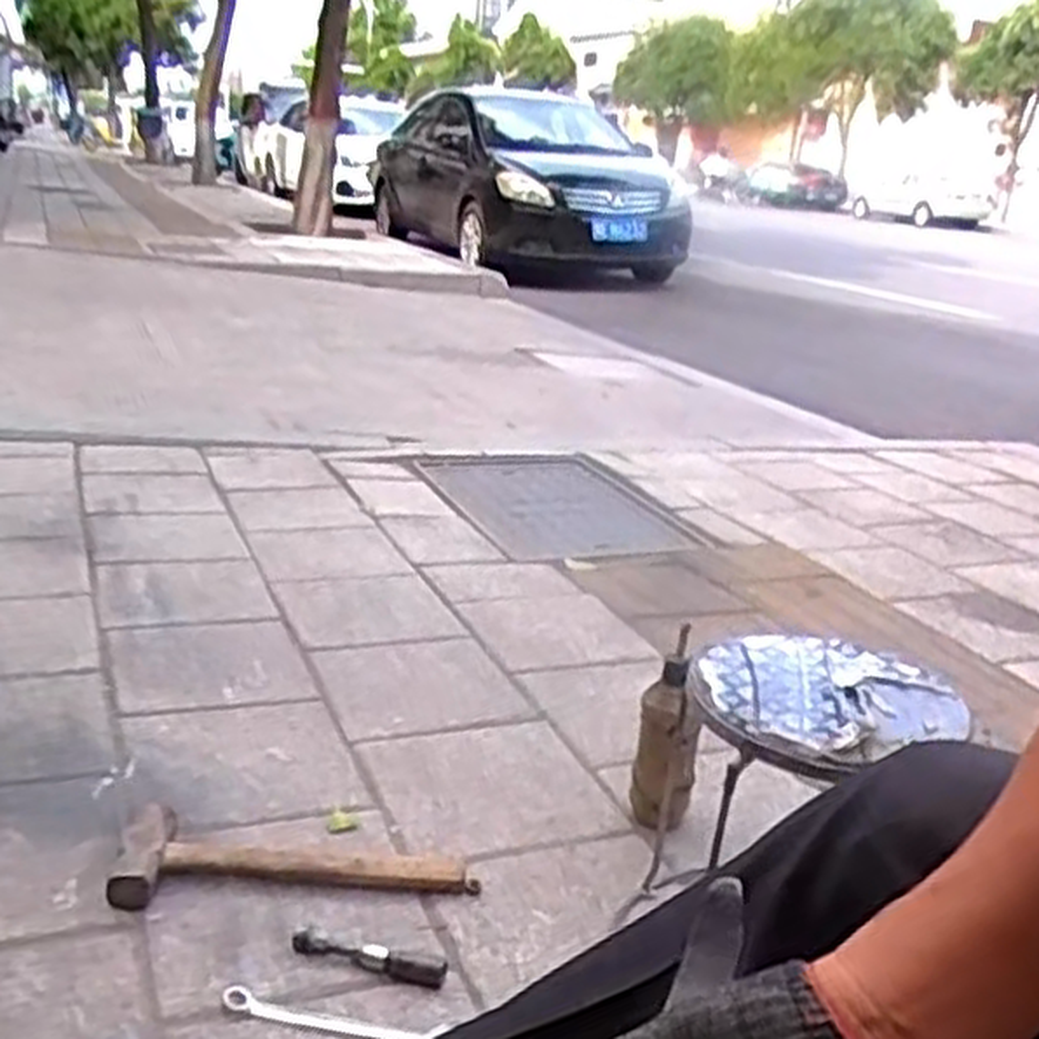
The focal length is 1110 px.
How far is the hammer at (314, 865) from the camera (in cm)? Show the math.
Edge pixels: (106, 895), (478, 878)
Real size across the view ≈ 35.1 cm
Size in pixels = √((478 − 106)² + (895 − 878)²) = 372 px
Depth = focal length × real size / size in pixels = 1110 × 35.1 / 372 = 104.7 cm
